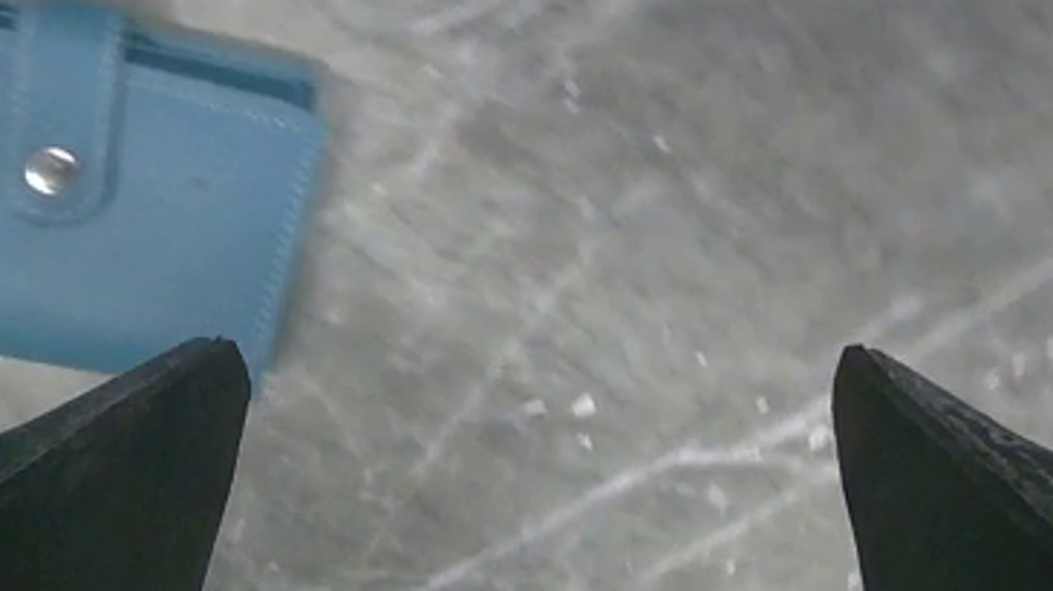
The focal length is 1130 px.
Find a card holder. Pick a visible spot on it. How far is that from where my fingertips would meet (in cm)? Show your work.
Where the fingertips would meet: at (589, 377), depth ≈ 14.9 cm
Card holder: at (47, 177), depth ≈ 23.9 cm
Ahead = object depth − fingertip depth = 23.9 − 14.9 = 9.0 cm
Right of the fingertips ≈ -11.4 cm
Down from the fingertips ≈ -3.1 cm
Total distance = √(ahead² + right² + down²) = √(9.0² + (-11.4)² + (-3.1)²) = 14.9 cm
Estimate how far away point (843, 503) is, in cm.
31.9
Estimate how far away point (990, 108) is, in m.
0.29
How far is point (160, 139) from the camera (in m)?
0.24
